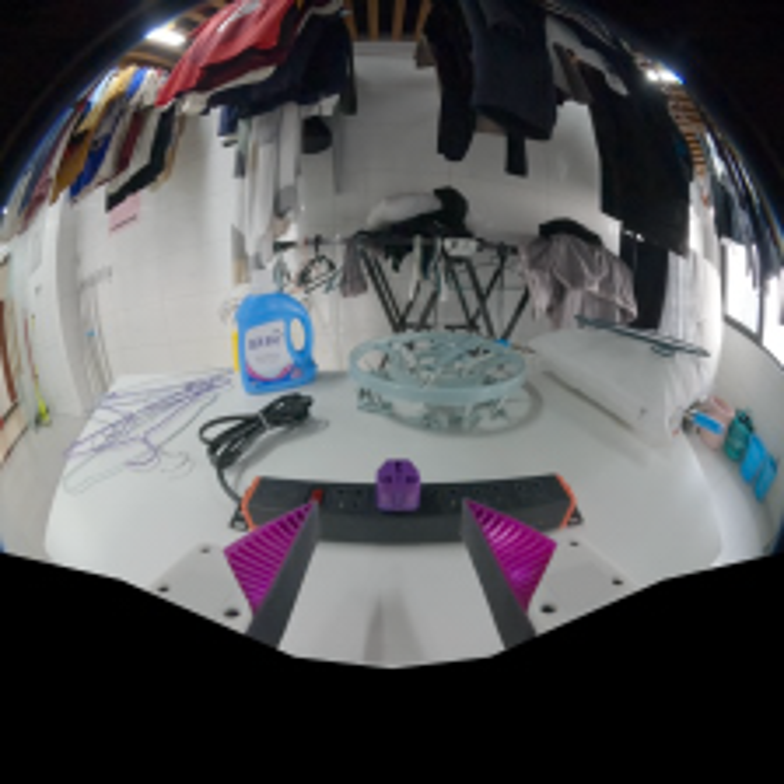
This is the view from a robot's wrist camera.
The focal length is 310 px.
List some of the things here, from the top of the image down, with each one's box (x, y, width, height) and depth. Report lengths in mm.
1. black folding drying rack: [273, 231, 255, 109], 1564 mm
2. gray shirt: [518, 234, 119, 95], 960 mm
3. blue detergent bottle: [234, 287, 84, 109], 543 mm
4. black coiled power cord: [200, 392, 112, 112], 440 mm
5. black power strip: [231, 476, 353, 66], 256 mm

